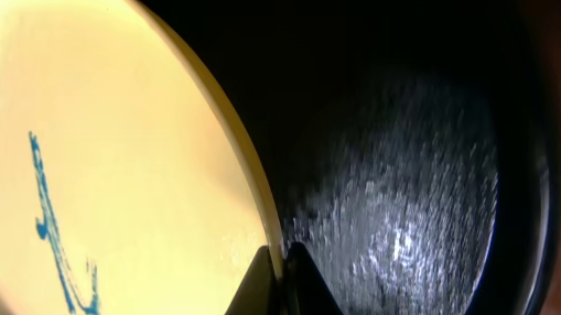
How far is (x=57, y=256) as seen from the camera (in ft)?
0.43

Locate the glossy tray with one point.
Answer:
(420,165)

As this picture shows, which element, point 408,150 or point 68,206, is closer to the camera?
point 68,206

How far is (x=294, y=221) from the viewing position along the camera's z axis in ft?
0.63

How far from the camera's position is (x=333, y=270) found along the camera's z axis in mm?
190

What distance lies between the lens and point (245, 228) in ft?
0.32

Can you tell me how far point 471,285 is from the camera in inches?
6.47

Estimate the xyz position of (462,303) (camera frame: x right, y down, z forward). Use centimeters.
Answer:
(8.4, 6.7, 16.8)

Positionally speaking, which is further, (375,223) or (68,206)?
(375,223)

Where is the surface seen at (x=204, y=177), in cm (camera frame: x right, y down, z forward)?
(-2.1, 0.6, 9.9)

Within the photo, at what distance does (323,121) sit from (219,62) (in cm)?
6.1

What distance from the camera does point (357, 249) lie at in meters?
0.18

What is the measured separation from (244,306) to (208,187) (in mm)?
40

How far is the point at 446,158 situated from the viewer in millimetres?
152

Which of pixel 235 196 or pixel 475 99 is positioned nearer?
pixel 235 196

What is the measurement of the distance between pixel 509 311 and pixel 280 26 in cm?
16.2

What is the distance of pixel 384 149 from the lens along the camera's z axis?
16.1 cm

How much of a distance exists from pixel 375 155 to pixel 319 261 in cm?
6.7
